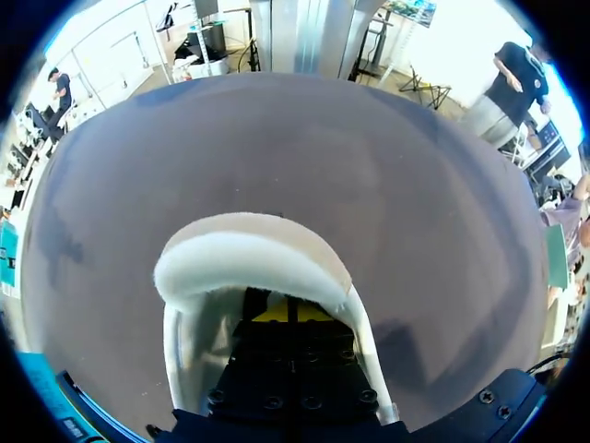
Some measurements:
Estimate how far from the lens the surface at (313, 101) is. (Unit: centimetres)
21.8 centimetres

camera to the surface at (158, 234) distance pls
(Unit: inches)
5.9 inches

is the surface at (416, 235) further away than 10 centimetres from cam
Yes

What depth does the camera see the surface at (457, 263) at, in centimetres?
15.3 centimetres

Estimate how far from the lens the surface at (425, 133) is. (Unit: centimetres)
21.8 centimetres

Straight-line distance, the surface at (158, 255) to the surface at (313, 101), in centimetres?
25.2 centimetres

